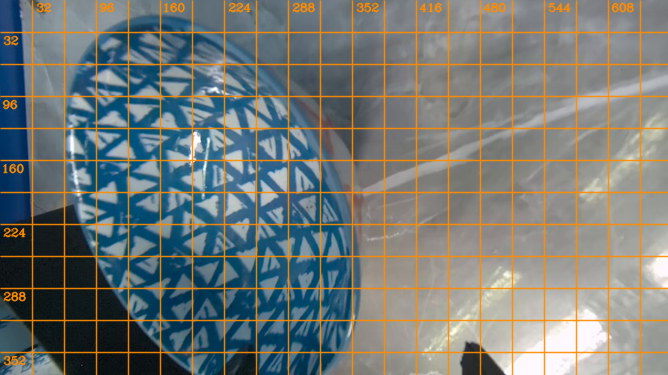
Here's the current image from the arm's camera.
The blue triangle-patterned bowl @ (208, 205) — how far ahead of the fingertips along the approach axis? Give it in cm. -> approximately 6.5 cm
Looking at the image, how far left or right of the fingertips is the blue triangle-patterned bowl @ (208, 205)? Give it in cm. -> left 7.0 cm
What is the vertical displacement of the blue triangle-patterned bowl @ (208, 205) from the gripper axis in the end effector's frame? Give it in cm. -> up 1.5 cm
